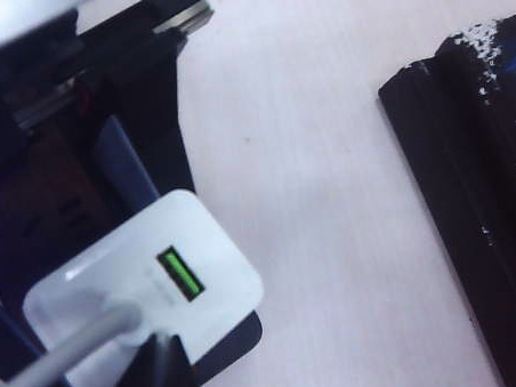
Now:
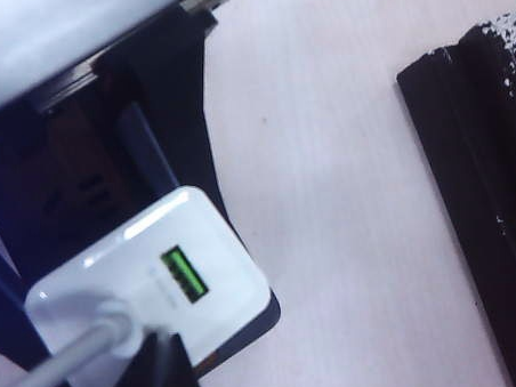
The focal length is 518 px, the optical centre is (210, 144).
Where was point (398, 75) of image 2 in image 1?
[380, 91]
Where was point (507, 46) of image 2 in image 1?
[480, 55]
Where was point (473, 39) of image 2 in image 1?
[446, 50]
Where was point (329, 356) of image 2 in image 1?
[320, 378]
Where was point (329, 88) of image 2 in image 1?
[311, 106]
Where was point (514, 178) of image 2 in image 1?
[497, 187]
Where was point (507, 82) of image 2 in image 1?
[482, 91]
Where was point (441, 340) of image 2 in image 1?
[435, 358]
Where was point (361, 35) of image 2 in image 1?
[341, 54]
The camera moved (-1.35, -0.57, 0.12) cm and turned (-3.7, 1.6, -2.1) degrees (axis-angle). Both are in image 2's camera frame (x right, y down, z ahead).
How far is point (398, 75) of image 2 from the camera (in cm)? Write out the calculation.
In image 1: (380, 91)
Lens distortion: small
Corrected for the turn = (380, 91) rotated by (3.7, -1.6, 2.1) degrees = (368, 64)
Disparity in x = 368 - 398 = -30 px
Pixels from centre = 368 - 210 = 158 px
Depth = (focal length × move right - pixels from centre × move ahead) / disparity = (518 × (-1.35) - 158 × 0.12) / (-30) = (-699.3 - 18.96) / (-30) = -718.26 / (-30) = 23.9 cm
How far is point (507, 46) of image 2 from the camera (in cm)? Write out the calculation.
In image 1: (480, 55)
Lens distortion: small
Corrected for the turn = (480, 55) rotated by (3.7, -1.6, 2.1) degrees = (469, 31)
Disparity in x = 469 - 507 = -38 px
Pixels from centre = 469 - 210 = 259 px
Depth = (focal length × move right - pixels from centre × move ahead) / disparity = (518 × (-1.35) - 259 × 0.12) / (-38) = (-699.3 - 31.08) / (-38) = -730.38 / (-38) = 19.2 cm
